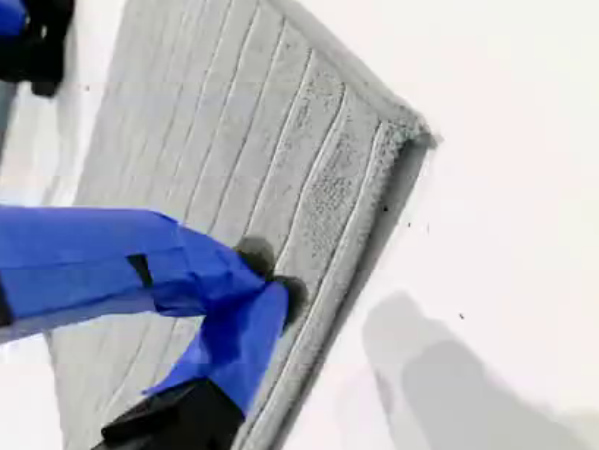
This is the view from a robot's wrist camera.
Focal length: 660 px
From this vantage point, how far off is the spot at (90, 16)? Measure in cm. 48.6 cm
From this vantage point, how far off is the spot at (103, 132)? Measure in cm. 40.5 cm
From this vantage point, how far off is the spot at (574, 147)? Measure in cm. 11.3 cm
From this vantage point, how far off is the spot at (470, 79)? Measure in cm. 13.8 cm
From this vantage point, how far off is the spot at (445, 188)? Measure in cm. 14.0 cm
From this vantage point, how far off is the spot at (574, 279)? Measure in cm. 11.0 cm
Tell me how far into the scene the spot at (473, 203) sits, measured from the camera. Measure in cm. 13.2 cm
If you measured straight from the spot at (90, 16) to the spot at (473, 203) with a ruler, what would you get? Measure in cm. 42.6 cm
